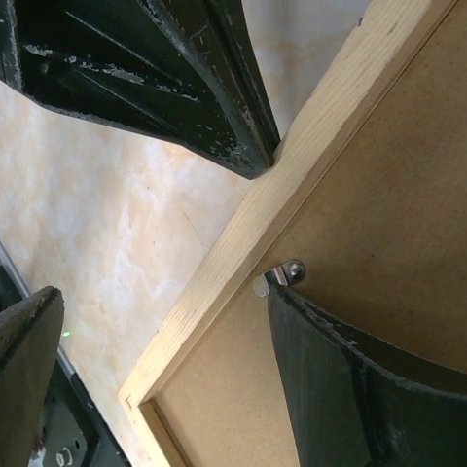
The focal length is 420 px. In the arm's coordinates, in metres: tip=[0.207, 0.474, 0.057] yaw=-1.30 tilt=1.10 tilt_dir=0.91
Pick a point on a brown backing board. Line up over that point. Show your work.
Brown backing board: at (436, 233)
Going straight down, the gripper lands at: (209, 286)
Error right in the picture: about 0.075 m
Error up in the picture: about 0.025 m
Picture right, in the arm's axes = (cos(yaw), sin(yaw)) = (cos(-1.30), sin(-1.30)) = (0.267, -0.964)
Picture up, in the arm's axes = (-sin(yaw), cos(yaw)) = (0.964, 0.267)
Move = error right * picture right + error up * picture up = 0.075 * (0.267, -0.964) + 0.025 * (0.964, 0.267) = (0.044, -0.066) m
Goal = tip + move = (0.207, 0.474) + (0.044, -0.066) = (0.251, 0.408) m
Distance to move = sqrt(0.044^2 + (-0.066)^2) = 0.079 m
Lined up before the move (within 0.02 m)? 0.079 >= 0.02, so no
